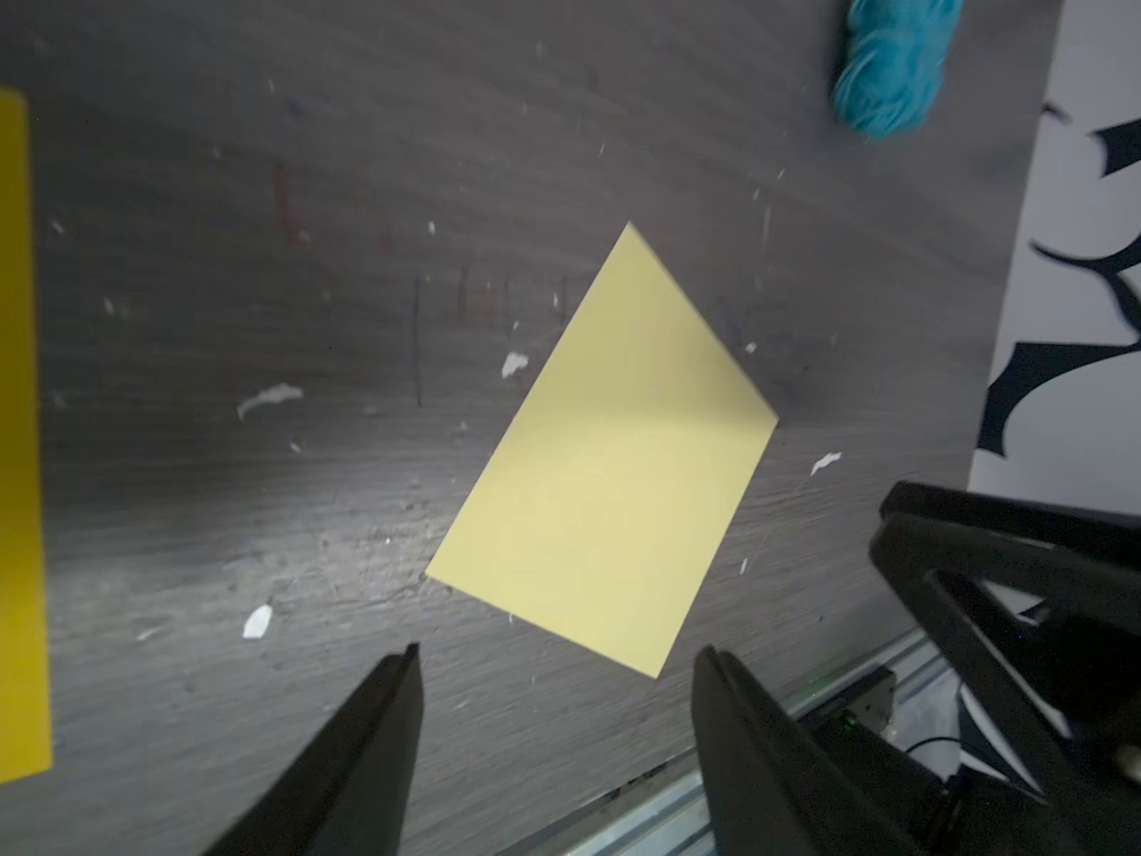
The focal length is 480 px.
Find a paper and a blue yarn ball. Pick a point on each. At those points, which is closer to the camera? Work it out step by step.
Paper: pixel (600, 506), depth ≈ 20.6 cm
Blue yarn ball: pixel (900, 31), depth ≈ 22.7 cm
Depths: 20.6 < 22.7
Answer: paper
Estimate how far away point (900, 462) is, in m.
0.371
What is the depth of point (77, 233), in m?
0.107
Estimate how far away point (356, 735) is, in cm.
7.2
